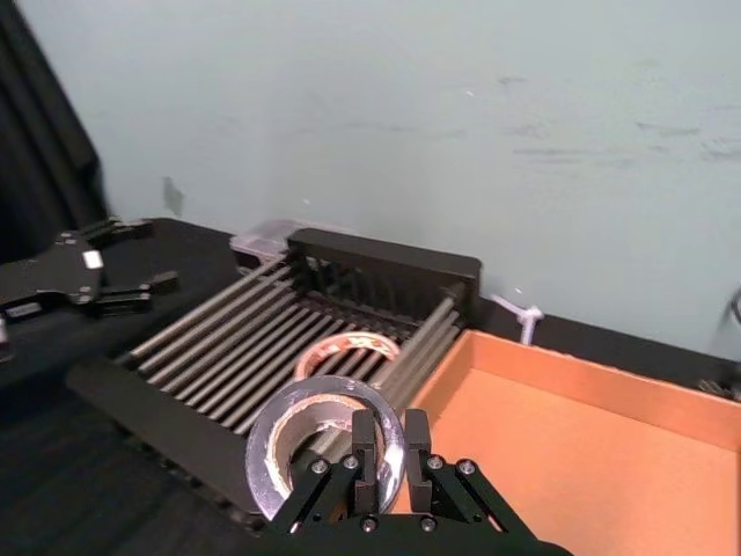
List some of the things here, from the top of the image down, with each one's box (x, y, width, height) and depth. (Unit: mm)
1. clear plastic container: [230, 219, 120, 45]; 581 mm
2. white plastic part: [491, 294, 53, 51]; 422 mm
3. copper tape roll: [294, 331, 107, 50]; 402 mm
4. orange cardboard box: [412, 331, 329, 225]; 306 mm

